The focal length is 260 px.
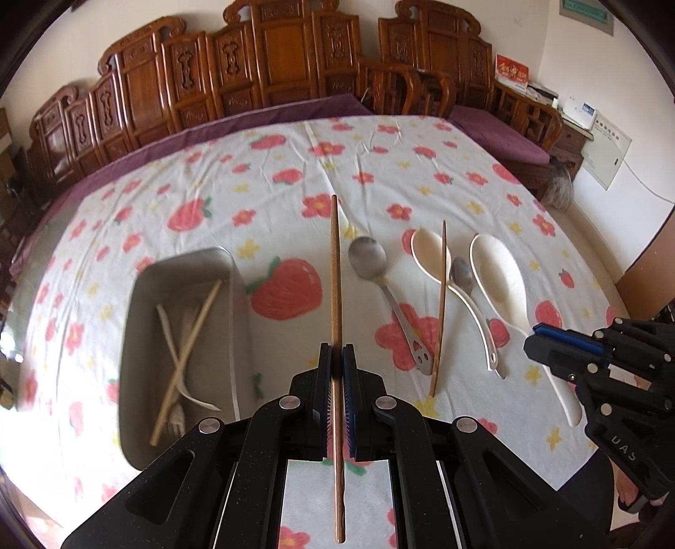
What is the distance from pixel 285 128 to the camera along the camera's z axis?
1.705 ft

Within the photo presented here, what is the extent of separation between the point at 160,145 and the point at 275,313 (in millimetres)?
1113

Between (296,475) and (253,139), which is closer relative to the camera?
(296,475)

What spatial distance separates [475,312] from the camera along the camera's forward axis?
230mm

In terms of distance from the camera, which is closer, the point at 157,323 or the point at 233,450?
the point at 233,450

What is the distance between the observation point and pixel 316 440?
6.7 centimetres

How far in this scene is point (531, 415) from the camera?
0.611ft

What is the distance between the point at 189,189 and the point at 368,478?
1.637ft

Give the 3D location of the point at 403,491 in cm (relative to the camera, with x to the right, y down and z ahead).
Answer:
(1.5, 4.8, 4.5)

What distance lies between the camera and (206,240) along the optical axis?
12.51 inches

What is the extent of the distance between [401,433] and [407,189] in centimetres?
37.5

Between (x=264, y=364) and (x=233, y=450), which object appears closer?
(x=233, y=450)

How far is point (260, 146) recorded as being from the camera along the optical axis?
46.6cm

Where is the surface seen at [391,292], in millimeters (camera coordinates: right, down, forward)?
(58, 6, 270)

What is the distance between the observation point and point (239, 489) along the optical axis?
0.141 feet

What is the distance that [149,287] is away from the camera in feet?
0.77

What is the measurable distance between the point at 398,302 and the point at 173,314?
0.25m
